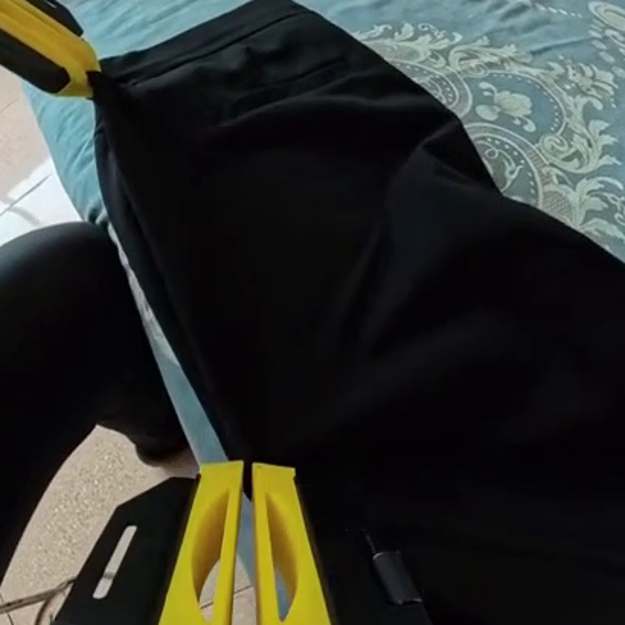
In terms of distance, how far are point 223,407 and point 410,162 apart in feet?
0.648

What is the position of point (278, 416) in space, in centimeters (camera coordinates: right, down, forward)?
(-1.8, 5.3, 21.9)

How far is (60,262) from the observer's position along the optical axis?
0.277 meters

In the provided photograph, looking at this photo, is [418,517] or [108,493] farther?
[108,493]

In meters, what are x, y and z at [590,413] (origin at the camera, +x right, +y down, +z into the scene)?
(0.156, 0.042, 0.212)

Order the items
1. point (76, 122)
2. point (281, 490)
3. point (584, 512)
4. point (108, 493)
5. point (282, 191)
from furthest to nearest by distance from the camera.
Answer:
point (108, 493) > point (76, 122) > point (282, 191) > point (584, 512) > point (281, 490)

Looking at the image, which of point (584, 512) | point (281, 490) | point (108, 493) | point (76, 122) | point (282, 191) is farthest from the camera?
point (108, 493)

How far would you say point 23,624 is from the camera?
0.641m

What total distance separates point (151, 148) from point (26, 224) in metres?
1.053

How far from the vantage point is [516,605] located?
17.6cm

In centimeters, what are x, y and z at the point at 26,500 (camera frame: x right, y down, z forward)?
(-20.8, 12.1, 24.3)

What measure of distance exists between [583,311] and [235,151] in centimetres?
23.3

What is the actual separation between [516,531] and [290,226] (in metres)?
0.212

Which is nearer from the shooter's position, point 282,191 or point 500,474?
point 500,474

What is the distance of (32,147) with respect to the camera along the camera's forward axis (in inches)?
49.01

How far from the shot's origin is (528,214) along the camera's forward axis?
266mm

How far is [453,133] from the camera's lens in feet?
0.975

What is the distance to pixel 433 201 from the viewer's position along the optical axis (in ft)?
0.891

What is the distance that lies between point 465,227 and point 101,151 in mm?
255

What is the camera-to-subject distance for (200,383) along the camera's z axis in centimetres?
22.7

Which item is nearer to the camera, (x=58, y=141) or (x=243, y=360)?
(x=243, y=360)

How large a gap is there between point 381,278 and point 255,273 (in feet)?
0.235

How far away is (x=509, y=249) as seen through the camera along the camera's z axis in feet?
0.834
